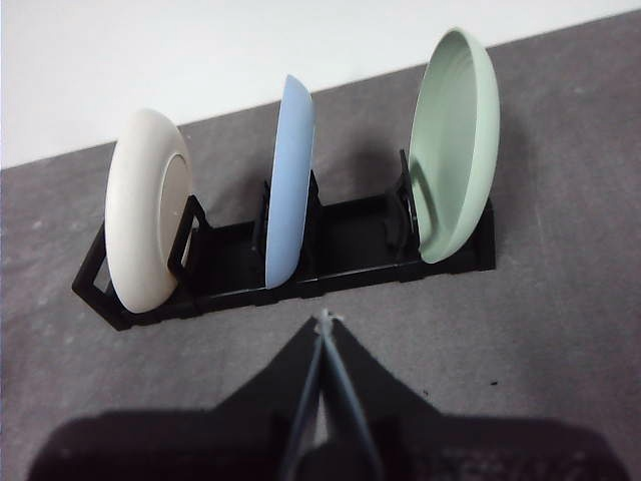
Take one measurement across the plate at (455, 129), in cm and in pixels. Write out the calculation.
True span ~ 17.7 cm
Edge pixels: (439, 260), (468, 34)
Span in the image = sqrt((468 - 439)**2 + (260 - 34)**2) = 228 px
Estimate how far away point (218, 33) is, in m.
0.68
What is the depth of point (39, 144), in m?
0.82
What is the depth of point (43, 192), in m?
0.75
